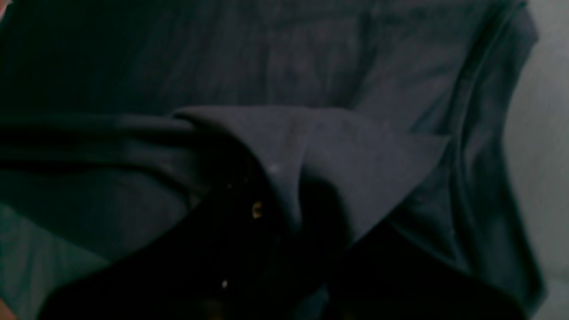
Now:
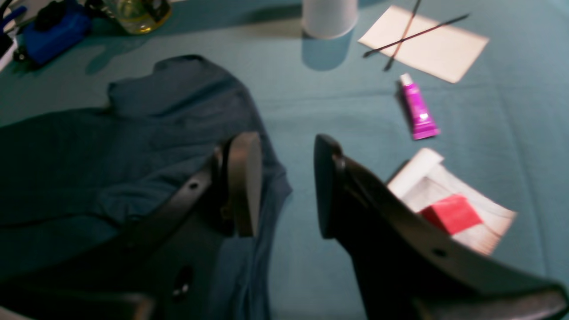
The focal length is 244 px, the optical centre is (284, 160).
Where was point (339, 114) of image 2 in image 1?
out of view
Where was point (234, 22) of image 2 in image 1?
out of view
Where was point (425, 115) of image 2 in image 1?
out of view
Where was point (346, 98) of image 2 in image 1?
out of view
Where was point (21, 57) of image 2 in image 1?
out of view
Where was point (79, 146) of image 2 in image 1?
out of view
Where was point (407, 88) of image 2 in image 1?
out of view
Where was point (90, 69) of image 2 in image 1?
out of view
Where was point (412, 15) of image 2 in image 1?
out of view
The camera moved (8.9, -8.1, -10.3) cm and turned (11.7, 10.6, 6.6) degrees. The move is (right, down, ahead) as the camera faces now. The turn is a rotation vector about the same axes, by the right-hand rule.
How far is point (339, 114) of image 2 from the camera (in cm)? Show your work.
Match in image 1: out of view, so can't triangulate
Depth ≈ 30.7 cm
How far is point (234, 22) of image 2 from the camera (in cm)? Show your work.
Match in image 1: out of view, so can't triangulate
Depth ≈ 39.6 cm
